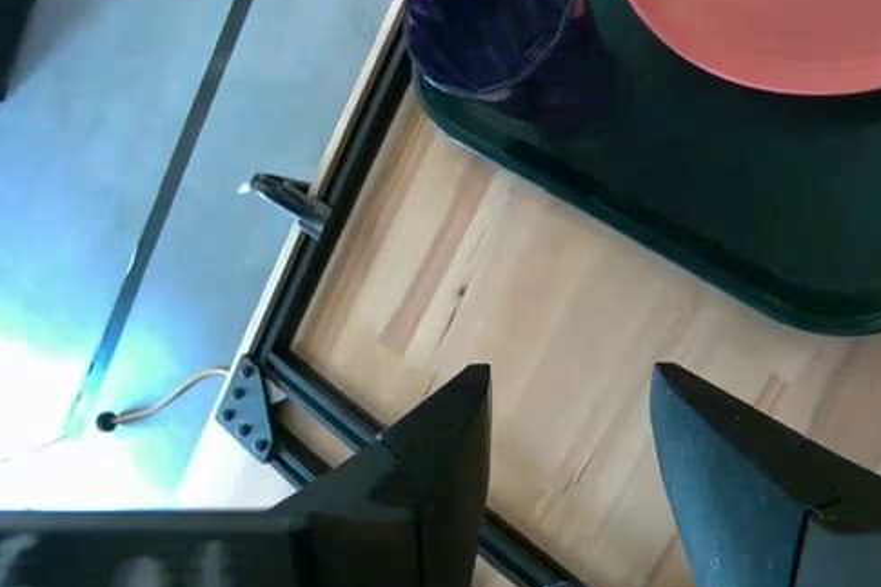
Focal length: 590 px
[INFO] required lateral move for the tray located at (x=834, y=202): right
[INFO] required lateral move for the plate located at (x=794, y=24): right
[INFO] the plate distance to camera (millimeters): 320
[INFO] vertical aim offset for the plate, gripper frame (millimeters; use signs: + is down): -83
